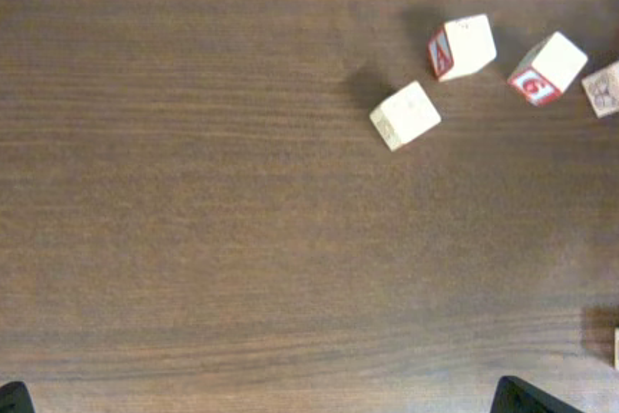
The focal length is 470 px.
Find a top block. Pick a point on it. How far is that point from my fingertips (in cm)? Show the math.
Where the fingertips would meet: pixel (261, 405), depth ≈ 9.5 cm
Top block: pixel (460, 46), depth ≈ 31.0 cm
Ahead = object depth - fingertip depth = 31.0 - 9.5 = 21.5 cm
Right of the fingertips ≈ 13.1 cm
Down from the fingertips ≈ -16.4 cm
Distance = √(ahead² + right² + down²) = √(21.5² + 13.1² + (-16.4)²) = 30.0 cm
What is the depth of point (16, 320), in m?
0.316
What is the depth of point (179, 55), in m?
0.330
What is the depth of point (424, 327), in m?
0.333
